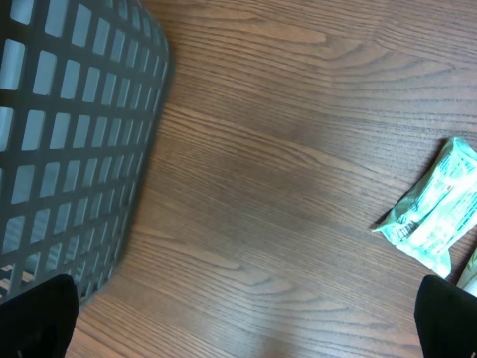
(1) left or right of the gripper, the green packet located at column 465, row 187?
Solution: Right
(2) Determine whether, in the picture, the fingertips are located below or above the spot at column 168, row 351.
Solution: Above
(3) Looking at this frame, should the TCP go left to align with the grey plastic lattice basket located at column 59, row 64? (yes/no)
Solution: Yes
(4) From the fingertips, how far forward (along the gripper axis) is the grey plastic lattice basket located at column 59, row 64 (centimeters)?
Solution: 14.1 cm
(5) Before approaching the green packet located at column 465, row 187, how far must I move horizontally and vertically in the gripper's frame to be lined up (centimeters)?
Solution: 21.8 cm to the right; 7.0 cm down
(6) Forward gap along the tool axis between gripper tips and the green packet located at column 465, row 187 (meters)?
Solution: 0.205 m
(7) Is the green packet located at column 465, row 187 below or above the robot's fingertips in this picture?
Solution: Above
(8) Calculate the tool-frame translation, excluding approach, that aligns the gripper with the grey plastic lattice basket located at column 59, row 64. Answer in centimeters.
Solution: 11.3 cm to the left; 4.9 cm up
